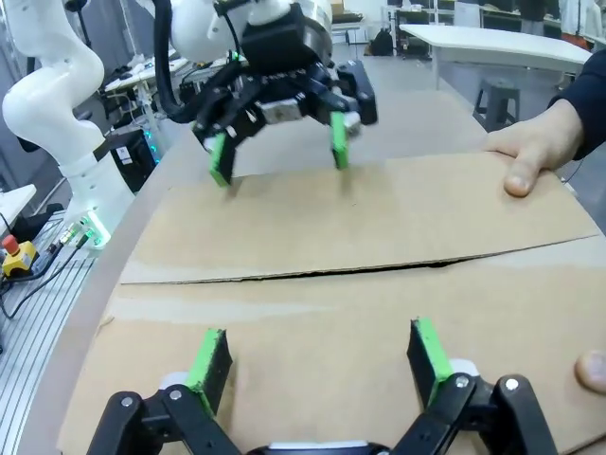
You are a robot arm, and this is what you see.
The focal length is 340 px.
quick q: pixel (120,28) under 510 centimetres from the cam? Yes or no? Yes
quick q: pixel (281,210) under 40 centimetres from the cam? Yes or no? Yes
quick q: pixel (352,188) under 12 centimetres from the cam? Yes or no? No
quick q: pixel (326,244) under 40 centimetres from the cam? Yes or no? Yes
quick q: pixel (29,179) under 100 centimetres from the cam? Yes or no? No
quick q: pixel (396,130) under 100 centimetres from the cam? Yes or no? Yes
